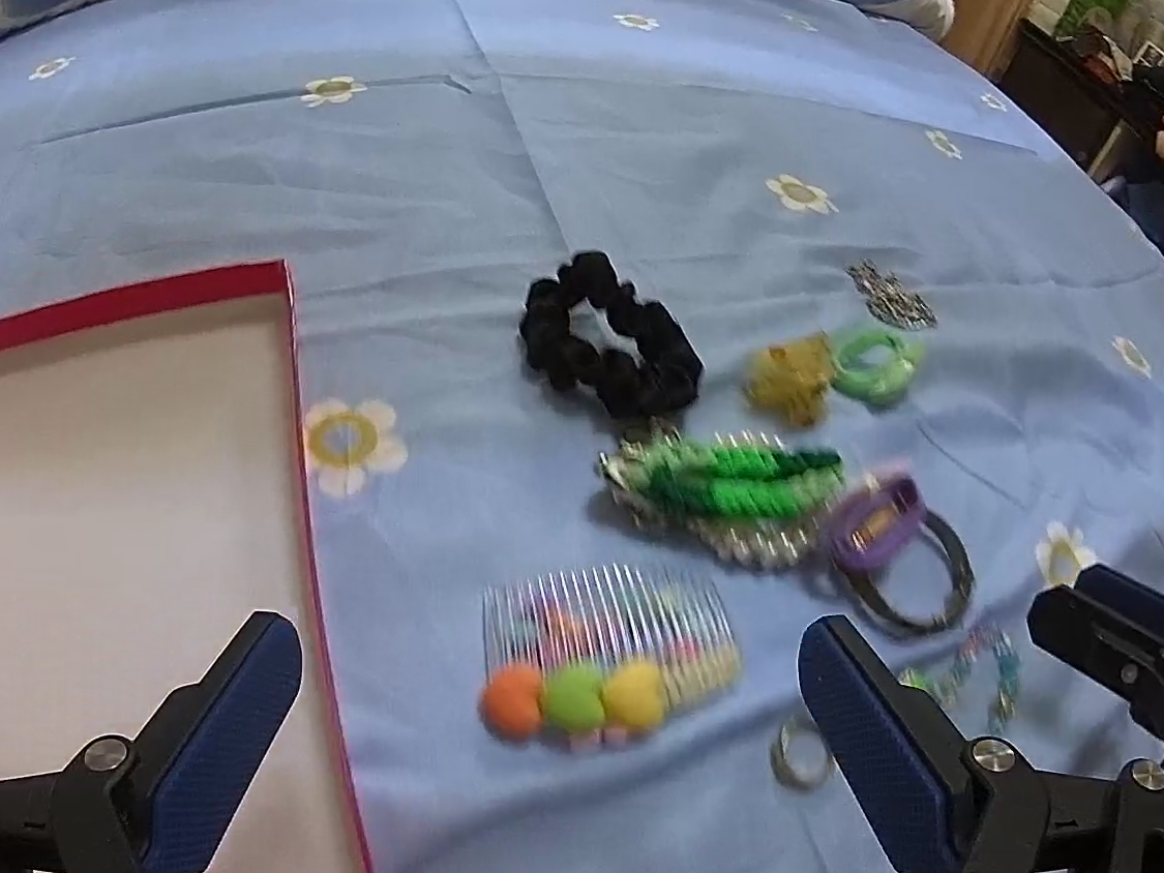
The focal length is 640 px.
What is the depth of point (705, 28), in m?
0.57
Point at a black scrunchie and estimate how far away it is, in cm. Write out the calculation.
Pixel: (662, 385)
Edge pixels: (533, 281), (681, 410)
Apparent span = sqrt((681 - 533)**2 + (410 - 281)**2) = 196 px
True span ~ 8.3 cm
Distance = focal length * true span / apparent span = 640 * 8.3 / 196 = 27.1 cm
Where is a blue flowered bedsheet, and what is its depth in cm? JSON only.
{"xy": [421, 123], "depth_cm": 36.1}
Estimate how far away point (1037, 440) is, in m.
0.28
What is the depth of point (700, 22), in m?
0.58
